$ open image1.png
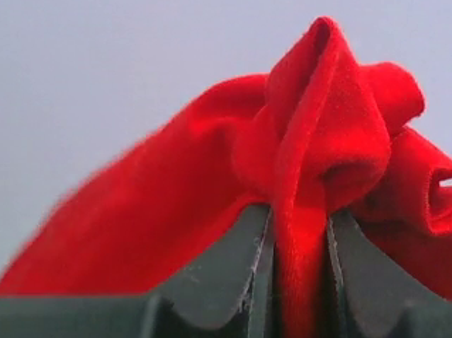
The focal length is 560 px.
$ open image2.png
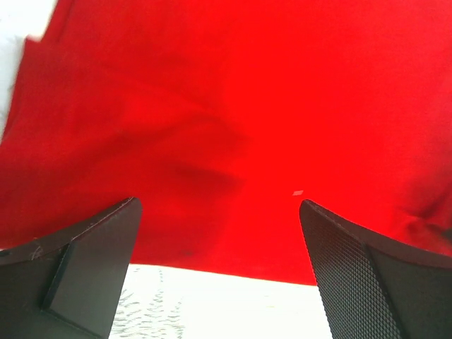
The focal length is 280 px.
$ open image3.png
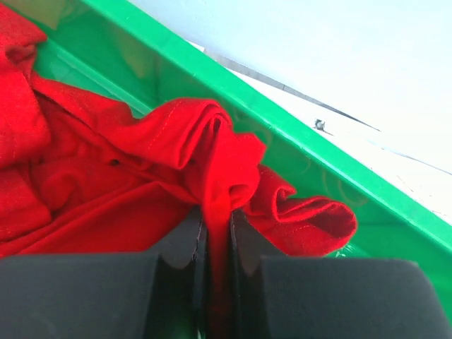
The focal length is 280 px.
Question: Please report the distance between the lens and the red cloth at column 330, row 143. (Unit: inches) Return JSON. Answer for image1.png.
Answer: {"value_in": 4.6}

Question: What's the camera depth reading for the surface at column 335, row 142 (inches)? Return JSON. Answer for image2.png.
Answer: {"value_in": 8.9}

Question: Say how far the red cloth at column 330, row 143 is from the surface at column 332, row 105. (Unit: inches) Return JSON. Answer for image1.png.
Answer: {"value_in": 0.3}

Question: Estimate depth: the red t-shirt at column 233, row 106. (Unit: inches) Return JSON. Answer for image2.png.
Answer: {"value_in": 7.0}

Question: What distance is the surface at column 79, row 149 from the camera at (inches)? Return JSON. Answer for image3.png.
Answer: {"value_in": 5.5}

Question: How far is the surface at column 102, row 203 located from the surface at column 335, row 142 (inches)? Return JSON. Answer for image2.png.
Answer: {"value_in": 7.1}

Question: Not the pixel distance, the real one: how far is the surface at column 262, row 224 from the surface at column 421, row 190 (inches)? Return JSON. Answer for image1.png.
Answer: {"value_in": 1.6}

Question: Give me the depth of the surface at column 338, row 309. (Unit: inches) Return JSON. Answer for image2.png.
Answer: {"value_in": 4.0}

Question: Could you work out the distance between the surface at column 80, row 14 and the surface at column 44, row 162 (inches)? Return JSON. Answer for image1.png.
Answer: {"value_in": 5.7}

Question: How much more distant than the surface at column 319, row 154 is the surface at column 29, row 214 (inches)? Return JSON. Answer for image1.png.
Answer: {"value_in": 17.3}

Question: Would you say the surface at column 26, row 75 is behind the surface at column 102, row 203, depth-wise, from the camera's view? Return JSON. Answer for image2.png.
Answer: {"value": false}

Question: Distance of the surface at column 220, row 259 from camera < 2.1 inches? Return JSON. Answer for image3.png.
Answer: {"value": false}

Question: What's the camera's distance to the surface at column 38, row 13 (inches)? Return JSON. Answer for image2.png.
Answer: {"value_in": 4.8}

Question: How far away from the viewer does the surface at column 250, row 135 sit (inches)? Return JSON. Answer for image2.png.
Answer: {"value_in": 7.4}

